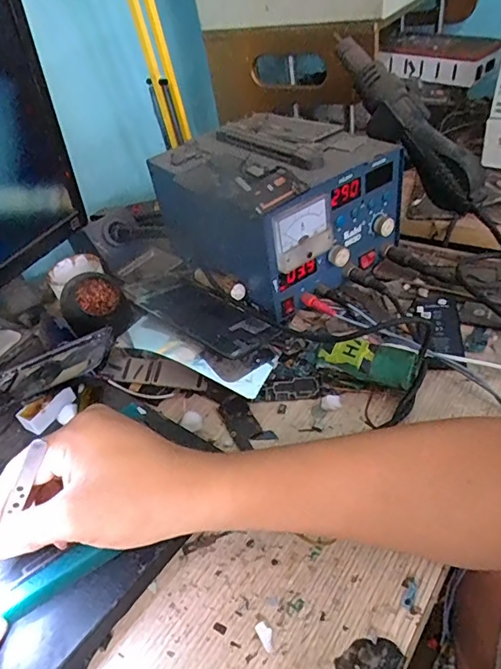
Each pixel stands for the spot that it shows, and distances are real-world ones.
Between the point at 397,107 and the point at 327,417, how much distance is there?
13.11 inches

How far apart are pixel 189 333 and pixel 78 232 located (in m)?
0.254

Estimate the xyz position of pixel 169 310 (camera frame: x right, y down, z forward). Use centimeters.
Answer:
(-8.2, -2.4, 49.4)

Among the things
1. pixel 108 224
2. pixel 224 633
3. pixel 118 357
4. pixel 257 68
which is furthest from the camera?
pixel 257 68

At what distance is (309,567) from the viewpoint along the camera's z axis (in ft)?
1.087

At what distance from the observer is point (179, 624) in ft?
1.044

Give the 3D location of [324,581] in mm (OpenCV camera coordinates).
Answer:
(49, 163, 323)

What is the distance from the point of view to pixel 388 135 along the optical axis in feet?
1.738

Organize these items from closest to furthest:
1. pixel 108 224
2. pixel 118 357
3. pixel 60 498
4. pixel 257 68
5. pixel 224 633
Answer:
pixel 60 498, pixel 224 633, pixel 118 357, pixel 108 224, pixel 257 68

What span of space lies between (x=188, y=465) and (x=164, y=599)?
111 mm

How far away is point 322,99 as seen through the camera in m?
0.688

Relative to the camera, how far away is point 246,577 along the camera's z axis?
333 mm

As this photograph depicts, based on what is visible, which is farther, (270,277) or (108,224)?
(108,224)

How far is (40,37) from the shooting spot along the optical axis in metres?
0.689

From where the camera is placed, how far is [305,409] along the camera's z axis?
43.0 cm

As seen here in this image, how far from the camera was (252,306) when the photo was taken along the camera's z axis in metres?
0.519

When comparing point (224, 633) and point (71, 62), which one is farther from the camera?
point (71, 62)

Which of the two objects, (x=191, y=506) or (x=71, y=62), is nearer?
(x=191, y=506)

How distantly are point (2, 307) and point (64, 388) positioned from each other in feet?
0.704

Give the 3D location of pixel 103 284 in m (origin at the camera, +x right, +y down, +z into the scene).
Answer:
(-0.165, -0.056, 0.549)

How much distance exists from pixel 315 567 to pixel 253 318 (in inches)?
9.09

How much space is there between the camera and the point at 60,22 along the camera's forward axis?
0.694 meters
